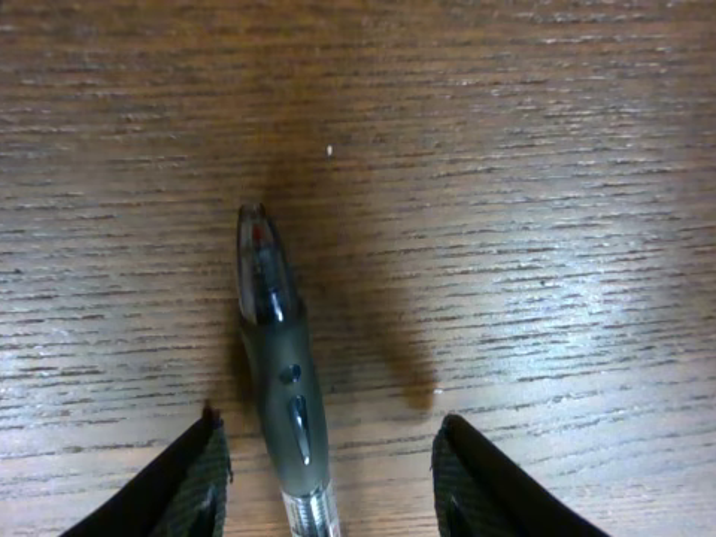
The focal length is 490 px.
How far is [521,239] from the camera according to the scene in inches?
3.26

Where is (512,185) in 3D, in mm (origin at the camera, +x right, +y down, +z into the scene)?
(24, -13, 78)

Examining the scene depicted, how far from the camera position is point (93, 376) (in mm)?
86

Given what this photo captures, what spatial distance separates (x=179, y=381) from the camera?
8.9 centimetres

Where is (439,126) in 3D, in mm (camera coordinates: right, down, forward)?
(12, -21, 72)

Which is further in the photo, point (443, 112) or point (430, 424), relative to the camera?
point (430, 424)

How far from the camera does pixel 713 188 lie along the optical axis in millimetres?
82

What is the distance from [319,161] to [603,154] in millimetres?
44

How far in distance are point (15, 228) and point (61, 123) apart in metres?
0.019

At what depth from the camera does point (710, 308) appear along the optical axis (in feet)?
0.311

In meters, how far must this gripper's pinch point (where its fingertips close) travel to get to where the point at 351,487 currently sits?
0.021

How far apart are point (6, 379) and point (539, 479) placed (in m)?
0.115

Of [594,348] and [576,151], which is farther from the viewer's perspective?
[594,348]

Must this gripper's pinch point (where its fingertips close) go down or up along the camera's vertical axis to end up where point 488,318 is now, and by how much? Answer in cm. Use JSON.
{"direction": "up", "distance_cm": 2.5}

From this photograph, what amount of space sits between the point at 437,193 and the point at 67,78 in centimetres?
5.5

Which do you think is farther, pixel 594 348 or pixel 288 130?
pixel 594 348

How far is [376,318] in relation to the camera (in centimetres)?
8.7

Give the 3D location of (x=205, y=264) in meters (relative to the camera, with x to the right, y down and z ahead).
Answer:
(-0.025, -0.001, 0.078)

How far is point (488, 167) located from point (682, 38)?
31 millimetres

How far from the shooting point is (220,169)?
0.232ft

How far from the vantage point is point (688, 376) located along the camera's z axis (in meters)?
0.103

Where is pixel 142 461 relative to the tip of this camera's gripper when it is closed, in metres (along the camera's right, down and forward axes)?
(-0.040, 0.006, 0.003)

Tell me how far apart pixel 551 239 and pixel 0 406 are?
0.342 ft

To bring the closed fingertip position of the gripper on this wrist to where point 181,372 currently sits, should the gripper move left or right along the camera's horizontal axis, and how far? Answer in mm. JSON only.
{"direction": "left", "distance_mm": 28}

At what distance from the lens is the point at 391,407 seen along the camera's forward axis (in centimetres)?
9.8
